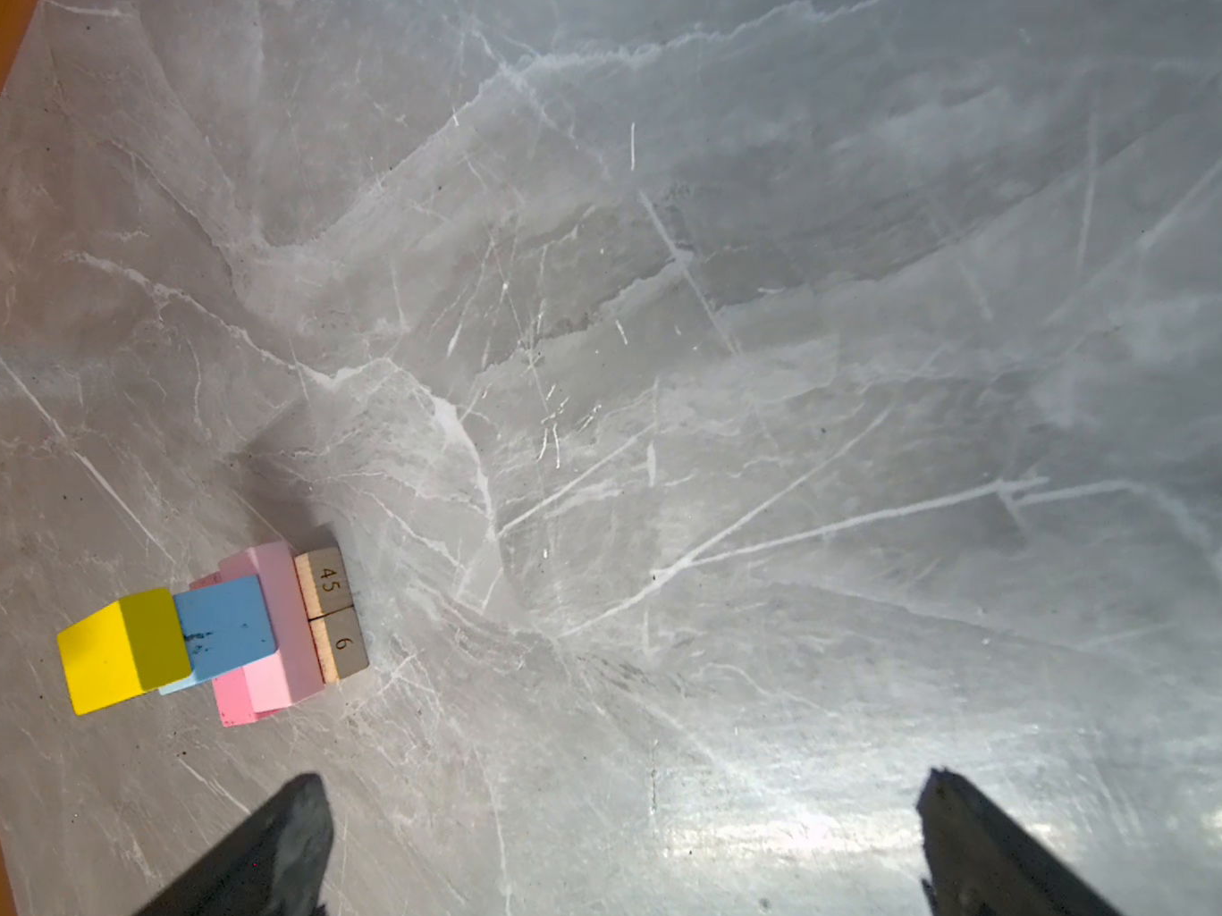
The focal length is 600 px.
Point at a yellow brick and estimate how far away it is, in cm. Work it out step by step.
Location: (123, 647)
Endpoints: (107, 607), (137, 695)
Apparent size = √((137 − 107)² + (695 − 607)²) = 93 px
Physical size ≈ 2.9 cm
Distance = focal length × physical size ÷ apparent size = 600 × 2.9 ÷ 93 = 18.7 cm
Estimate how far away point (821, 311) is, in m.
0.15
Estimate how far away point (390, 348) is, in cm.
22.7
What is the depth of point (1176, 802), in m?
0.12
